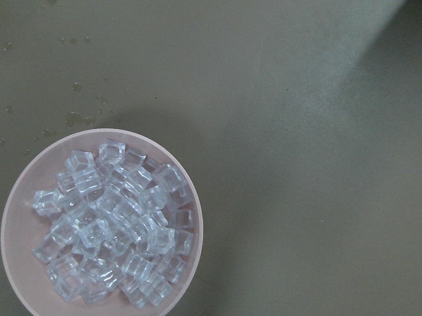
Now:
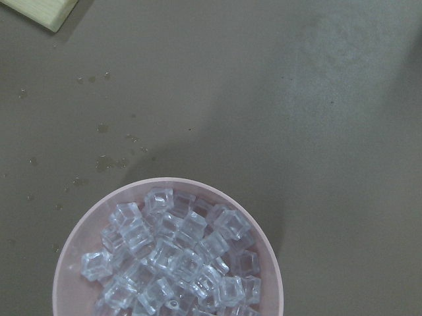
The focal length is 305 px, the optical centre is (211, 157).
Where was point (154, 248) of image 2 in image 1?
[102, 194]
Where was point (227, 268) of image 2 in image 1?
[166, 222]
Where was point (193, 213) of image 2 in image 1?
[142, 168]
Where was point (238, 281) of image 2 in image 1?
[172, 232]
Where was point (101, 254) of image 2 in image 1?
[53, 193]
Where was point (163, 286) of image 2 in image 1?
[103, 227]
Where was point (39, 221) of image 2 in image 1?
[7, 164]
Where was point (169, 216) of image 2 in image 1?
[120, 169]
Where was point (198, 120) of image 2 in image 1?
[164, 90]
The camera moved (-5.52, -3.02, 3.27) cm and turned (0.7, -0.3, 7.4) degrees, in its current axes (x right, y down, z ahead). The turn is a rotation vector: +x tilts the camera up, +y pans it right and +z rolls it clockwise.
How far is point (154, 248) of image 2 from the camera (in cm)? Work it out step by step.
Same point in image 1: (102, 194)
Lens distortion: small
Corrected for the turn = (102, 194) rotated by (-0.7, 0.3, -7.4) degrees = (110, 211)
Shift in x = 110 − 154 = -44 px
Pixels from centre = 110 − 211 = -101 px
Depth = (focal length × move right − pixels from centre × move ahead) ÷ shift = (305 × (-5.52) − (-101) × 3.27) ÷ (-44) = (-1683.6 − (-330.27)) ÷ (-44) = -1353.33 ÷ (-44) = 30.8 cm
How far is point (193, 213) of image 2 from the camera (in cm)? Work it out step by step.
Same point in image 1: (142, 168)
Lens distortion: small
Corrected for the turn = (142, 168) rotated by (-0.7, 0.3, -7.4) degrees = (146, 180)
Shift in x = 146 − 193 = -47 px
Pixels from centre = 146 − 211 = -65 px
Depth = (focal length × move right − pixels from centre × move ahead) ÷ shift = (305 × (-5.52) − (-65) × 3.27) ÷ (-47) = (-1683.6 − (-212.55)) ÷ (-47) = -1471.05 ÷ (-47) = 31.3 cm
